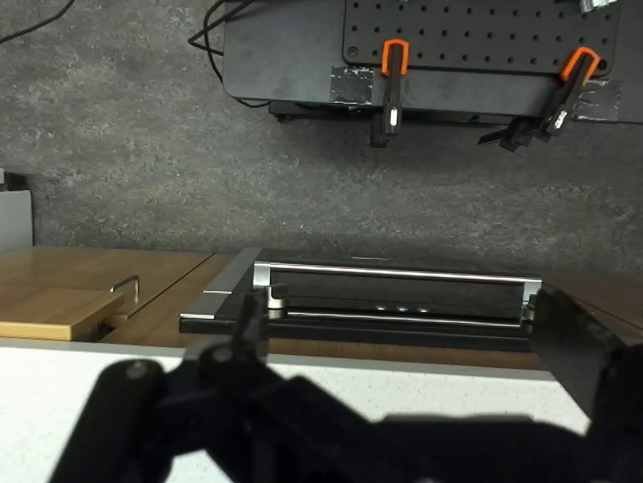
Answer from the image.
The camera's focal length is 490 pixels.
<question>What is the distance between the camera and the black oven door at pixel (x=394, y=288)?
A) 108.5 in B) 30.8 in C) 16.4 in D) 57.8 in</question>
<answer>B</answer>
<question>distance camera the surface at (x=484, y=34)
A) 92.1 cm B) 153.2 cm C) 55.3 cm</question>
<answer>C</answer>
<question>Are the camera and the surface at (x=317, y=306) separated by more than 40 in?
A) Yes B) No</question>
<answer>B</answer>
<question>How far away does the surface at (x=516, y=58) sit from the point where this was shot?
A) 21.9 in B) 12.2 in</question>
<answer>A</answer>
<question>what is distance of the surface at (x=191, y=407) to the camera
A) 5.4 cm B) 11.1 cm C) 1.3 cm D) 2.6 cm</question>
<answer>B</answer>
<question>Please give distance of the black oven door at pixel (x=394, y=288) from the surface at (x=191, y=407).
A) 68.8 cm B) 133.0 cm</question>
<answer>A</answer>
